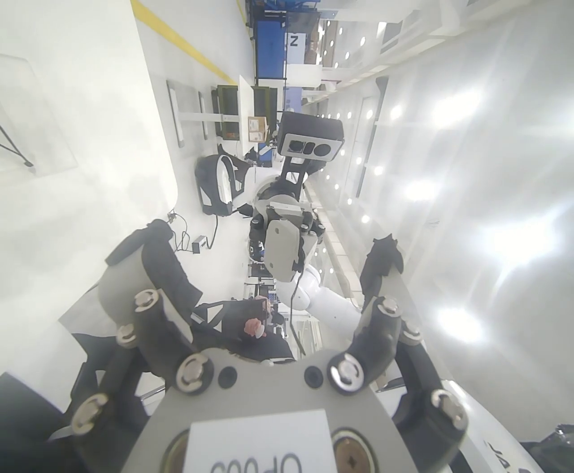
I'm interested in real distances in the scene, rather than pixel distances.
Input: Please determine how far apart the spot at (x=266, y=66) and the spot at (x=311, y=23) are.
Output: Just about 1.28 m.
Input: Along the viewing direction, how far away is the spot at (x=266, y=66)?
Output: 4.82 m.
Input: Compare the depth of the spot at (x=483, y=225) and the spot at (x=311, y=23); which is closer to the camera?
Output: The spot at (x=483, y=225).
Input: The spot at (x=230, y=144) is how far from the camera?
Output: The camera is 3.37 m from the spot at (x=230, y=144).
Input: Between the spot at (x=484, y=293) and the spot at (x=247, y=48), what's closest to the camera?
Output: The spot at (x=484, y=293) is closer to the camera.
Input: What's the distance from my viewpoint to the spot at (x=428, y=115)?
Output: Roughly 3.98 m.
Input: Report the point-to-point distance between the spot at (x=484, y=293) and the spot at (x=483, y=225).
Output: Estimated: 1.13 m.
